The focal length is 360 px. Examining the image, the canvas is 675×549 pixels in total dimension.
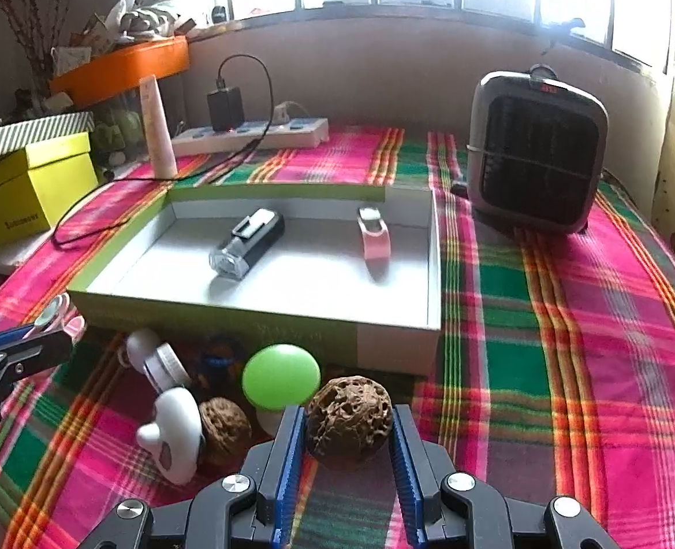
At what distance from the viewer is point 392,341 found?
16.1cm

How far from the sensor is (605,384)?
0.514 ft

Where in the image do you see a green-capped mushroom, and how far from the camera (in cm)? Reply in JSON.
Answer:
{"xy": [282, 378], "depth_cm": 14.2}

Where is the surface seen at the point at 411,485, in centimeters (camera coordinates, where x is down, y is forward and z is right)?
(4.8, 7.0, 1.7)

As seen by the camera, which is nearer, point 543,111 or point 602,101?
point 543,111

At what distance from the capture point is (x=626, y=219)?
0.321m

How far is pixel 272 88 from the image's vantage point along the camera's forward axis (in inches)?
23.29

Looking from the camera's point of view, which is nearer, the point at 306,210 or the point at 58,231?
the point at 306,210

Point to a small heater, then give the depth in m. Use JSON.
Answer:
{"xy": [536, 152], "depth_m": 0.240}

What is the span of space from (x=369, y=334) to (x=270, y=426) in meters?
0.062

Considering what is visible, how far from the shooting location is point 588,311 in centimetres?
20.5

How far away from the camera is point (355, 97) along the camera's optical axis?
0.579 metres

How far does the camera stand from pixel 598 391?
153 mm

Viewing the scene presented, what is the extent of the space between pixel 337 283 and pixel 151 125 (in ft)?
1.137

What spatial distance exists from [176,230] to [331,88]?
0.423 metres

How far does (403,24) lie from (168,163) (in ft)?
1.413

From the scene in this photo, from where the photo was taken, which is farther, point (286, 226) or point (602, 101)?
point (602, 101)

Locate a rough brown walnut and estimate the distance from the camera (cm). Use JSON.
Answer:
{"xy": [349, 421], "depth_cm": 9.7}

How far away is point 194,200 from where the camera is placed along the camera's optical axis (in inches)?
12.04

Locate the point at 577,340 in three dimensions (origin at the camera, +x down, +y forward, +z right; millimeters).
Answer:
(36, 183, 151)
